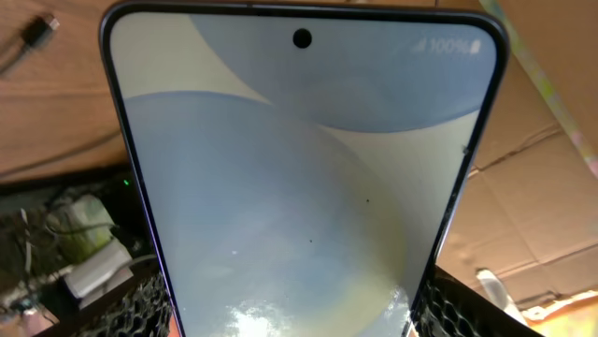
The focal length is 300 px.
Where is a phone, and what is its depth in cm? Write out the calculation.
Pixel: (304, 109)
Endpoints: (133, 168), (468, 170)
Apparent span = sqrt((468 - 133)^2 + (170 - 168)^2) = 335 px
Physical span: about 7.7 cm
Depth = focal length * physical span / apparent span = 300 * 7.7 / 335 = 6.9 cm
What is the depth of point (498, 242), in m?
0.844
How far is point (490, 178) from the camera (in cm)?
82.6
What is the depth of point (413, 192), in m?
0.071
